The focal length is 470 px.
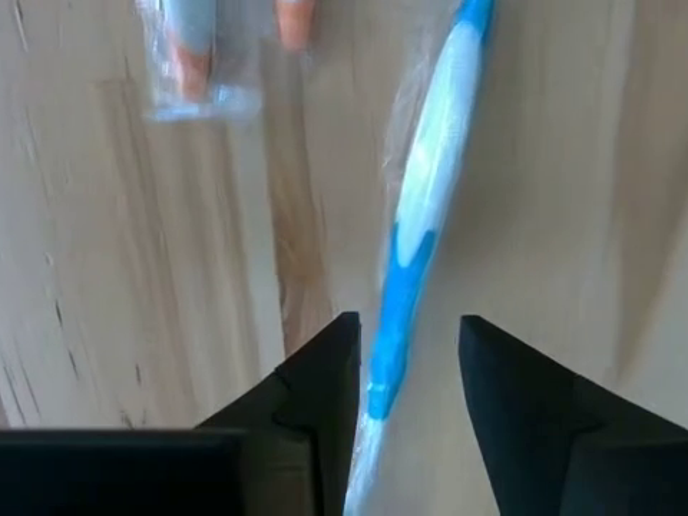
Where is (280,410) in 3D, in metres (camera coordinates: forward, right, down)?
(0.063, -0.009, 0.021)

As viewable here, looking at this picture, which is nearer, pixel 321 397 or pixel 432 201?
pixel 321 397

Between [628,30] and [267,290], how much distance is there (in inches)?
4.71

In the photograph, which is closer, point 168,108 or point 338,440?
point 338,440

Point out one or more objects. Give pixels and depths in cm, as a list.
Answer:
- blue-and-white toothbrush (424, 171): 12.0 cm

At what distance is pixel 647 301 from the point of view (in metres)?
0.139

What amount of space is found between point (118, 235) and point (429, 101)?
0.092 meters

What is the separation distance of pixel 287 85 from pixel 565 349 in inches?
4.49

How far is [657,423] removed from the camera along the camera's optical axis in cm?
5.7

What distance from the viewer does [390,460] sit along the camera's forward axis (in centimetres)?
15.4

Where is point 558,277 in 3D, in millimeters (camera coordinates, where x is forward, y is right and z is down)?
(136, 64, 6)

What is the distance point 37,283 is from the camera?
0.135 metres

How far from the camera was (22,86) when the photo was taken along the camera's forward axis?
120 mm

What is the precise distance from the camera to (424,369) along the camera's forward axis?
0.473 ft

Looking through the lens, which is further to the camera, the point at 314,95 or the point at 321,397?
the point at 314,95

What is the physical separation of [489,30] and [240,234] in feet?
0.277

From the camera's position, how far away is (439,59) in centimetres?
11.6

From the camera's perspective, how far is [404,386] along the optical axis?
146mm
